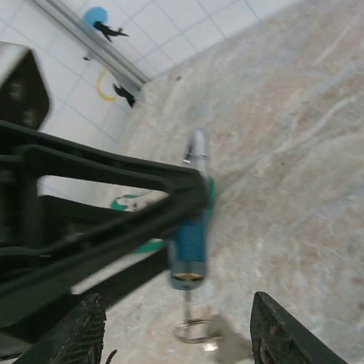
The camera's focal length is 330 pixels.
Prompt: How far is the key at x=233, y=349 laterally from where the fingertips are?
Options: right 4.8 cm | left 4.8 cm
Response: right 4.8 cm

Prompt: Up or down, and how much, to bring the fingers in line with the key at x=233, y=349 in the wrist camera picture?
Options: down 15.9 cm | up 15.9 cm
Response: down 15.9 cm

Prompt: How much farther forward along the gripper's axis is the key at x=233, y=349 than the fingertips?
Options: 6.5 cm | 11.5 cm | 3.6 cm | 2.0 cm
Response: 11.5 cm

